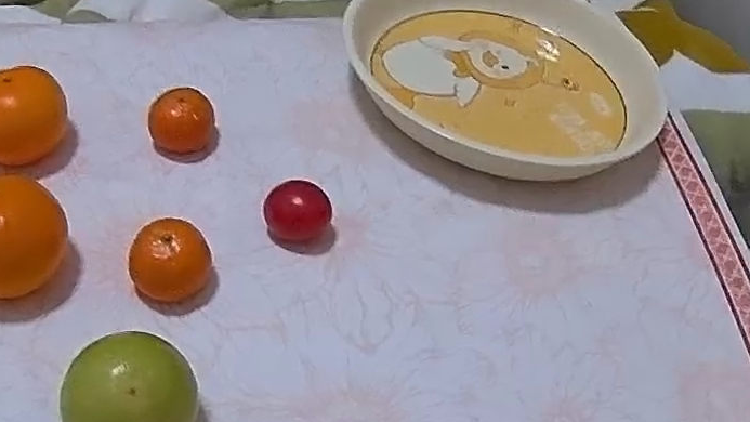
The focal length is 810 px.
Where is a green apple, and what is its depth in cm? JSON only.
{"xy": [130, 396], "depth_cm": 28.7}
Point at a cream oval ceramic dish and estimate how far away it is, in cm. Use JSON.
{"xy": [497, 69], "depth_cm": 47.6}
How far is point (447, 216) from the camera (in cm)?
40.4
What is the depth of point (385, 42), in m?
0.48
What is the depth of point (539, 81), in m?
0.47
